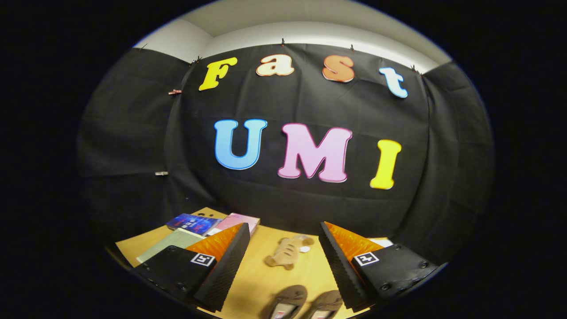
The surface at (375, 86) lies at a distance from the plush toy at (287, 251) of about 1059 mm.
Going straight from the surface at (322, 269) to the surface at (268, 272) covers 204 mm.
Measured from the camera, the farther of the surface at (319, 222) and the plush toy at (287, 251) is the surface at (319, 222).
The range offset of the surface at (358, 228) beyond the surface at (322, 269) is 305 mm.
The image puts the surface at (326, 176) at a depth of 726 mm.
